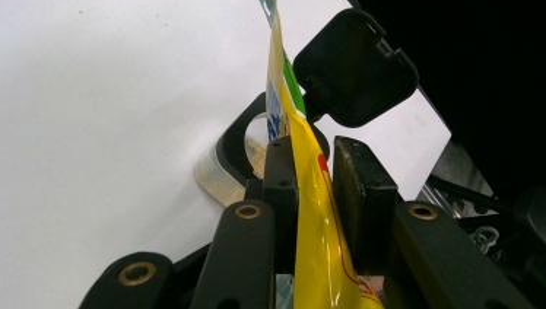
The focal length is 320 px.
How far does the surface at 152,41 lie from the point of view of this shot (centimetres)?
29.7 cm
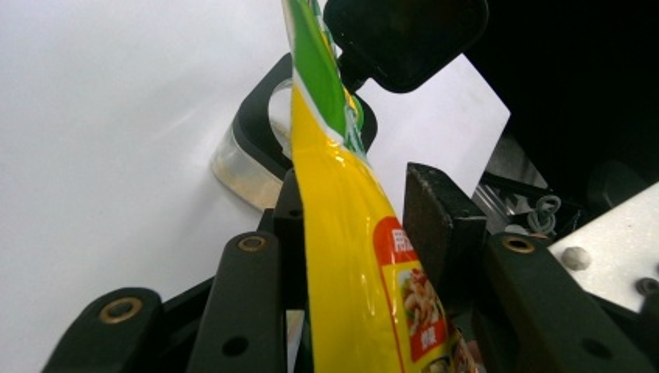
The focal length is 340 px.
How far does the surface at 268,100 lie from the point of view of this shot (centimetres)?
18.3 cm
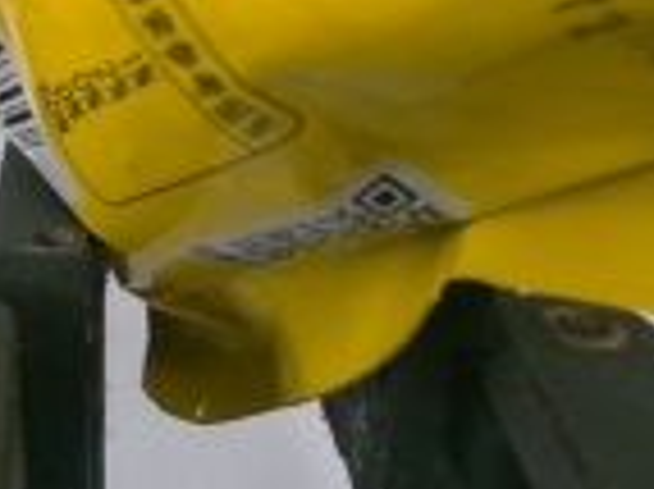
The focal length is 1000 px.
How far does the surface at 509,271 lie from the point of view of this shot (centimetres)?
6.7 cm
